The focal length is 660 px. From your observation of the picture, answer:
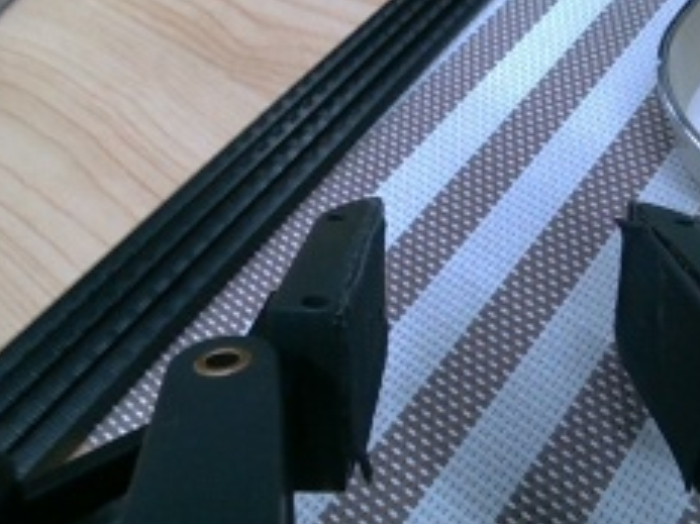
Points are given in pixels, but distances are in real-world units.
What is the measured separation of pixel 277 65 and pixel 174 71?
1.03 inches

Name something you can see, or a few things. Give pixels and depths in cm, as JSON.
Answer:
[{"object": "striped placemat", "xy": [522, 174], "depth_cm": 13.4}]

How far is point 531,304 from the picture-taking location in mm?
119

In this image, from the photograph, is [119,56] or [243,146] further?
[119,56]

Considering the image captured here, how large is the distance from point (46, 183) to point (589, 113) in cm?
12.2

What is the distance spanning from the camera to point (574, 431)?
106 mm

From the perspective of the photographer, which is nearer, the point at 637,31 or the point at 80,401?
the point at 80,401

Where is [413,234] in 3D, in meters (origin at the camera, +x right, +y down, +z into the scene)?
(0.013, -0.006, 0.132)

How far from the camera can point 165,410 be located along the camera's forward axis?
0.065m

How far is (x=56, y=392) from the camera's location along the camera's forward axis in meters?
0.128

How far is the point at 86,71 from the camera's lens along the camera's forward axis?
0.177 meters

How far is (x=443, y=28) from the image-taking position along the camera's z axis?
15.8cm

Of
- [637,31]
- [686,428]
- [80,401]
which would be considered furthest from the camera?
[637,31]

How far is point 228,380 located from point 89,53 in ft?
0.462

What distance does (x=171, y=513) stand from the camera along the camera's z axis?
5.3 centimetres

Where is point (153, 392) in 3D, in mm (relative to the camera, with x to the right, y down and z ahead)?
(-35, 24, 127)

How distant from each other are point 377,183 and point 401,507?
65mm

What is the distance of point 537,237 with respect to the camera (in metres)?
0.126
